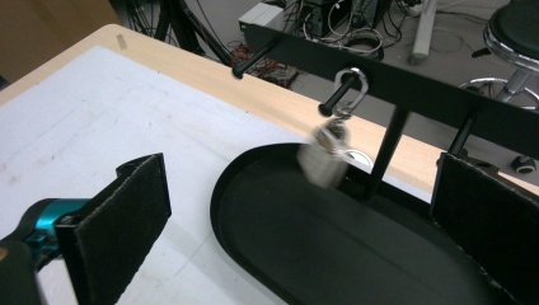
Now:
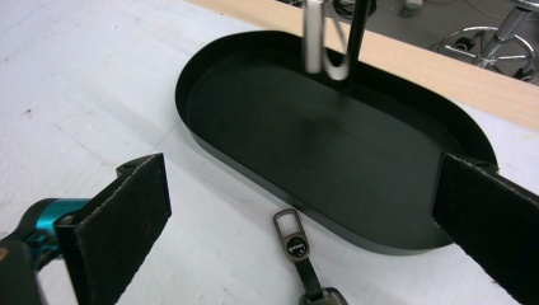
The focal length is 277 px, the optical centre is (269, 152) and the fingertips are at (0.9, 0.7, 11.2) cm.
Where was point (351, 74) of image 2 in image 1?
[374, 190]
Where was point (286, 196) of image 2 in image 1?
out of view
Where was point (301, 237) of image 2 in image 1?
out of view
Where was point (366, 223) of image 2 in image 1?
out of view
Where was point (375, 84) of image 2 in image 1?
[396, 199]
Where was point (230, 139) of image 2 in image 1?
[261, 252]
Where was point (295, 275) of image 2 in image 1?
out of view
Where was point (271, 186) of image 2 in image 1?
out of view
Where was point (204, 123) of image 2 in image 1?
[234, 234]
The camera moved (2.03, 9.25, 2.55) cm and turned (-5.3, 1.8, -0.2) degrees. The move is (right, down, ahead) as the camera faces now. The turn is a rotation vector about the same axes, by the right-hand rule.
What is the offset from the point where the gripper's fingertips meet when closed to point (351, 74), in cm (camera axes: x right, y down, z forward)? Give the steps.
Same point in image 1: (374, 190)
Lens distortion: small
Corrected for the turn = (374, 190) rotated by (5.3, -1.8, 0.2) degrees = (363, 164)
Parallax in y = 164 − 74 = 90 px
Pixels from centre = 164 − 152 = 12 px
Depth = (focal length × move down − pixels from centre × move ahead) / parallax = (277 × 9.25 − 12 × 2.55) / 90 = (2562.25 − 30.6) / 90 = 2531.65 / 90 = 28.1 cm
Right of the camera = (x − centre x) × depth / focal length = (351 − 269) × 28.1 / 277 = 8.3 cm
Down from the camera = (y − centre y) × depth / focal length = (74 − 152) × 28.1 / 277 = -7.9 cm
Offset = (right, down, depth) − fingertips = (8.3, -7.9, 28.1) − (0.9, 0.7, 11.2) = (7.4, -8.6, 16.9) cm
Is that point where the fingertips would close? no
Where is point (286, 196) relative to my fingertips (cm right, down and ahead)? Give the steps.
Same point in image 1: out of view, so can't triangulate
Estimated depth ≈ 22.4 cm
Right of the camera = (x − centre x) × depth / focal length = (286 − 269) × 22.4 / 277 = 1.4 cm
Down from the camera = (y − centre y) × depth / focal length = (196 − 152) × 22.4 / 277 = 3.6 cm
Offset = (right, down, depth) − fingertips = (1.4, 3.6, 22.4) − (0.9, 0.7, 11.2) = (0.5, 2.9, 11.2) cm
Is that point where the fingertips would close? no
